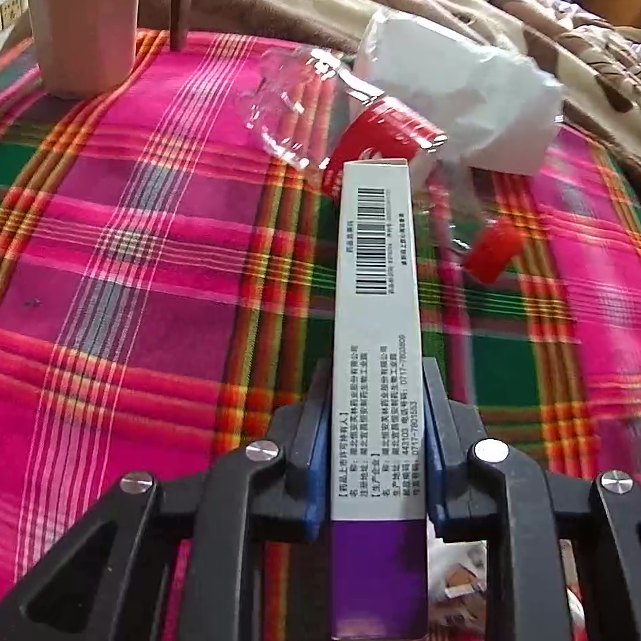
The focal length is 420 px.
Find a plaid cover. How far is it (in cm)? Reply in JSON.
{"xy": [83, 293], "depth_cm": 14.1}
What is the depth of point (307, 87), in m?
0.178
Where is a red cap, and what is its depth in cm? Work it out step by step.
Position in the image: (499, 241)
Edges: (472, 275), (513, 225)
Apparent span = √((513 - 472)² + (275 - 225)²) = 65 px
True span ≈ 3.0 cm
Depth = focal length · true span / apparent span = 420 · 3.0 / 65 = 19.4 cm
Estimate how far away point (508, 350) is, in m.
0.189
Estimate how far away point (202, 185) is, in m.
0.192
